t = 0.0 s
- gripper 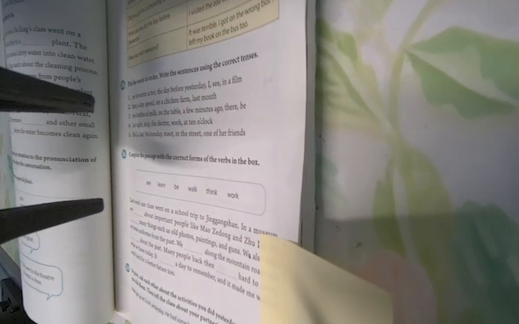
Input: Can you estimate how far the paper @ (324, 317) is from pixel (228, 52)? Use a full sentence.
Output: The paper @ (324, 317) lies at a distance from pixel (228, 52) of about 11.7 cm.
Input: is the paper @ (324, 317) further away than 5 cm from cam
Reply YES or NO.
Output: YES.
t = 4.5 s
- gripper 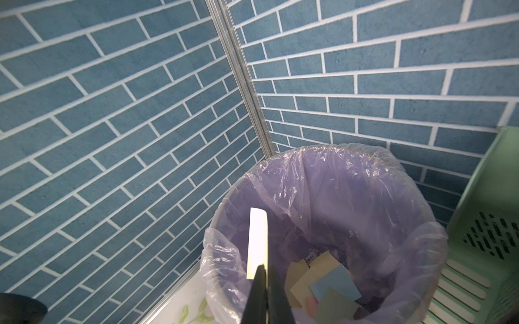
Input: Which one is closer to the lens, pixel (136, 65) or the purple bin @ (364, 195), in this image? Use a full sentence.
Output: Of pixel (136, 65) and the purple bin @ (364, 195), the camera is closer to the purple bin @ (364, 195).
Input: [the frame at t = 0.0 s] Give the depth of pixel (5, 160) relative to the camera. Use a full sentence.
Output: The z-distance from the camera to pixel (5, 160) is 46.3 cm.
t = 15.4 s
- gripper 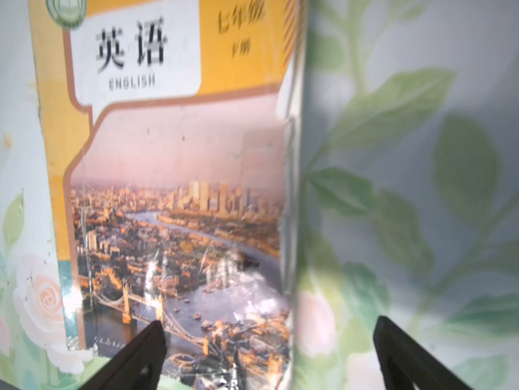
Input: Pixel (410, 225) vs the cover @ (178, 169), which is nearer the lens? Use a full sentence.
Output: From the camera's viewpoint, the closer of pixel (410, 225) and the cover @ (178, 169) is pixel (410, 225).
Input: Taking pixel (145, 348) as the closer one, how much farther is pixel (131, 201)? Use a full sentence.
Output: The difference in camera distance, pixel (131, 201) minus pixel (145, 348), is 7.8 cm.
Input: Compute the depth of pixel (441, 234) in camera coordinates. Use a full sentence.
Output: The camera is separated from pixel (441, 234) by 11.1 cm.
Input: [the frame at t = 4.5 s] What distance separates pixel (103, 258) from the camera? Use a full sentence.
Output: Pixel (103, 258) sits 42.1 cm from the camera.
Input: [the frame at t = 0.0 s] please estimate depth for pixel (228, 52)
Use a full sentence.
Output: The distance from the camera to pixel (228, 52) is 15.3 cm.
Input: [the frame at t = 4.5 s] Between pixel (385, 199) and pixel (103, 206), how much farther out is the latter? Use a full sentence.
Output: The front-to-back separation from pixel (385, 199) back to pixel (103, 206) is 16.9 cm.
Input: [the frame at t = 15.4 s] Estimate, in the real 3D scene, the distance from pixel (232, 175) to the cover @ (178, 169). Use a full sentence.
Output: Measured point to point, pixel (232, 175) and the cover @ (178, 169) are 3.7 cm apart.
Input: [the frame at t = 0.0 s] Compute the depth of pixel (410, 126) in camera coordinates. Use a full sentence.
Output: The distance from the camera to pixel (410, 126) is 10.3 cm.
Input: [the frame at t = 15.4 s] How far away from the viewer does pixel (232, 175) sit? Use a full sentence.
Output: The image puts pixel (232, 175) at a depth of 13.5 cm.
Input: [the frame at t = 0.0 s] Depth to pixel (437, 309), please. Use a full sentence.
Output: Pixel (437, 309) has a depth from the camera of 9.7 cm.
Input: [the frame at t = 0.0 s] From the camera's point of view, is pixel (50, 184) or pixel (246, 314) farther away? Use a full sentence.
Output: Depth comparison of pixel (246, 314) and pixel (50, 184): the farther is pixel (50, 184).
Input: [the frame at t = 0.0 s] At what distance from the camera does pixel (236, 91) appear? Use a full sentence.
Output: The z-distance from the camera to pixel (236, 91) is 15.1 cm.
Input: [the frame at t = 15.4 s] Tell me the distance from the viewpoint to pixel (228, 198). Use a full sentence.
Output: The distance from the camera to pixel (228, 198) is 13.7 cm.
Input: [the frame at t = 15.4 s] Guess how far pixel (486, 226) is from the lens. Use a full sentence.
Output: Judging by eye, pixel (486, 226) is 10.6 cm from the camera.
